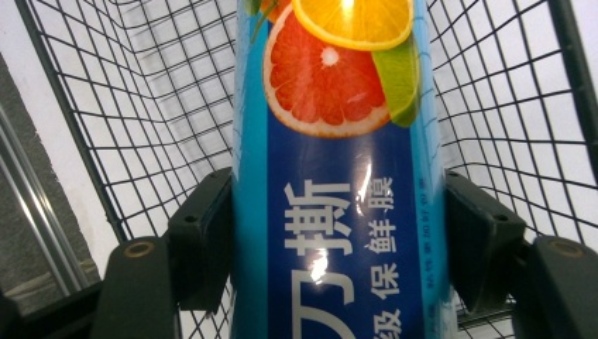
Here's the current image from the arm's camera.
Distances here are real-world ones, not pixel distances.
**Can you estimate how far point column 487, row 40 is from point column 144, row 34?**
around 18.1 centimeters

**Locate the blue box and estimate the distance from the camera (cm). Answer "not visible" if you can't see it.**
column 339, row 184, 5.7 centimeters

